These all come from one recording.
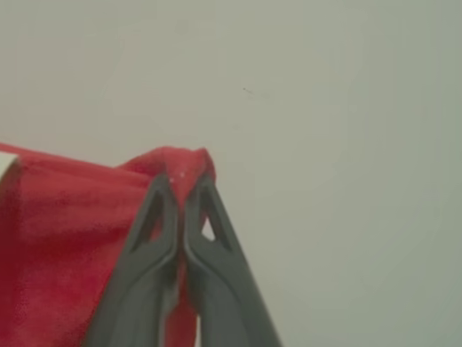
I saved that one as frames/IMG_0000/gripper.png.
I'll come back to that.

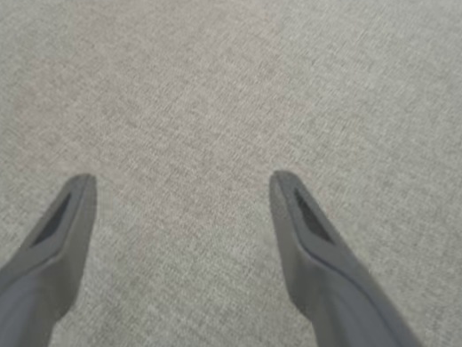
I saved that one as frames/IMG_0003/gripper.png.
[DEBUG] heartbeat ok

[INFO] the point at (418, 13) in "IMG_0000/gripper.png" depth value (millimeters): 271
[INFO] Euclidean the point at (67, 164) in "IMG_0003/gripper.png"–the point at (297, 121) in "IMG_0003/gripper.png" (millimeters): 95
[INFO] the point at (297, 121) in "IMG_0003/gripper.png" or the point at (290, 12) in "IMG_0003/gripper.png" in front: point at (297, 121) in "IMG_0003/gripper.png"
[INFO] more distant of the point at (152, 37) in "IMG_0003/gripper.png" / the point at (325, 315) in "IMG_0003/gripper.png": point at (152, 37) in "IMG_0003/gripper.png"
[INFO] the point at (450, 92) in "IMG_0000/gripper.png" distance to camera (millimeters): 273
